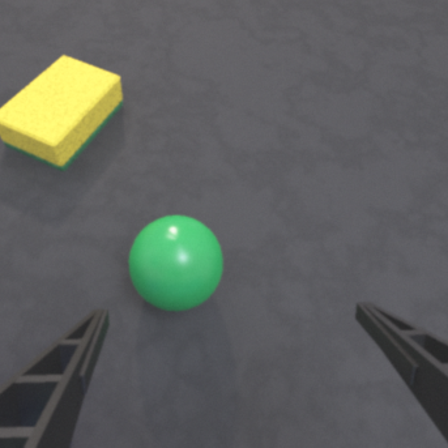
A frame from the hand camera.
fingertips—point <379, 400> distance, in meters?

0.136 meters

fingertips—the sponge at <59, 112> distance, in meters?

0.210 meters

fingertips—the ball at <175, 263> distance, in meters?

0.055 meters

